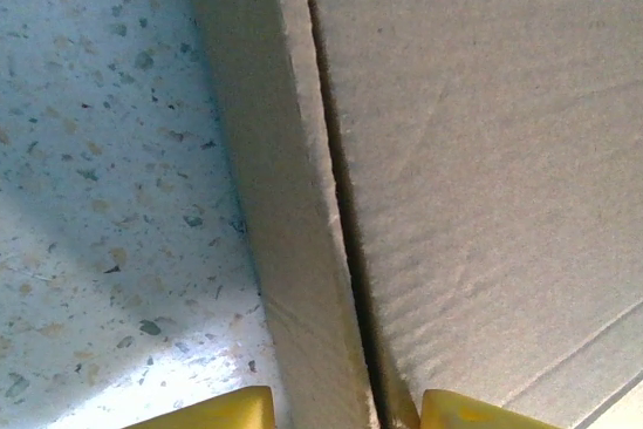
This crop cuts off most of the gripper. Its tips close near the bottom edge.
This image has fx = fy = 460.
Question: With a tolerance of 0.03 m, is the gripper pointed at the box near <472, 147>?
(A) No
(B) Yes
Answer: A

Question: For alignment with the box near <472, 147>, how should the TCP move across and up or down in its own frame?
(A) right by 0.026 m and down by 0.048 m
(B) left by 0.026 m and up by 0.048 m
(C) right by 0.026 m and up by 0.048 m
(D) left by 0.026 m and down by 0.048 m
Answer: C

